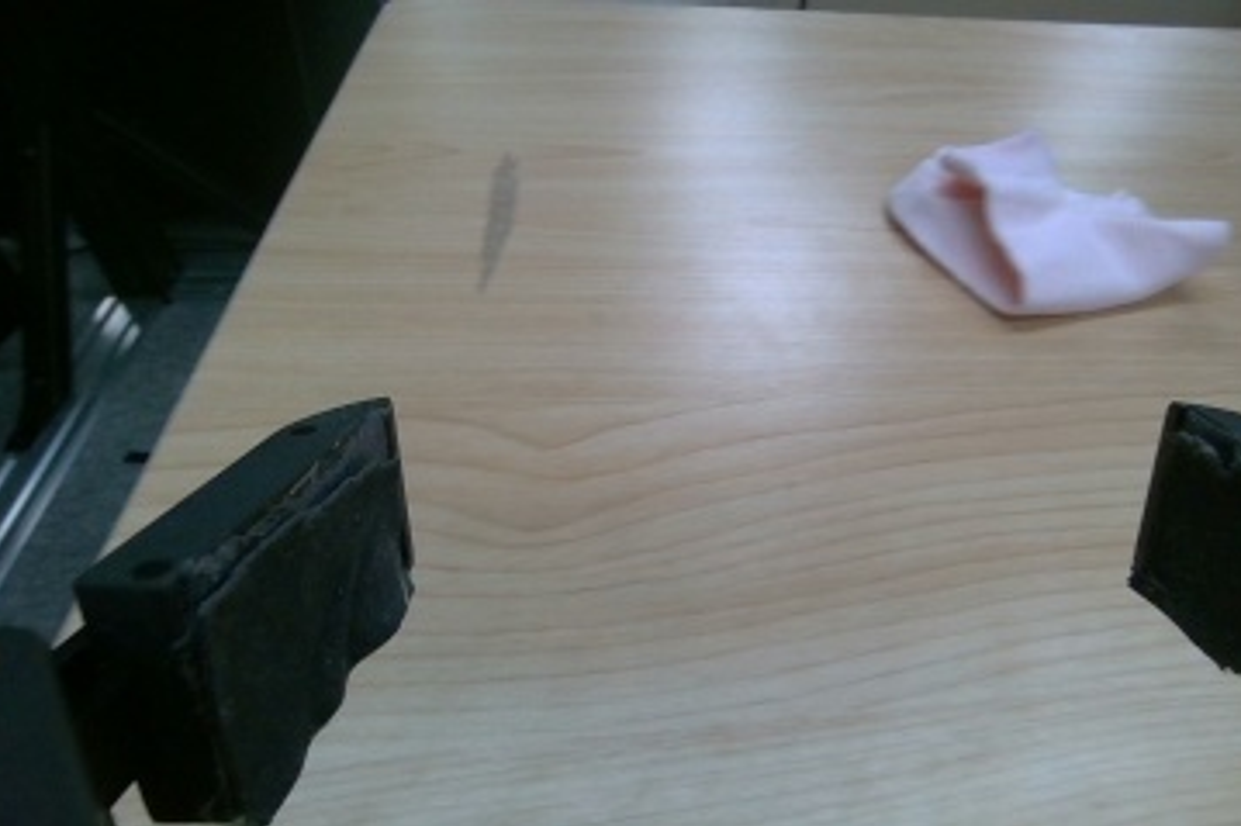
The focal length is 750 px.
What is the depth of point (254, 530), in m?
0.062
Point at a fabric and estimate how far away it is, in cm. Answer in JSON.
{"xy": [1052, 250], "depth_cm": 23.8}
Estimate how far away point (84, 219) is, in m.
1.140
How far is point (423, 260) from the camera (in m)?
0.237
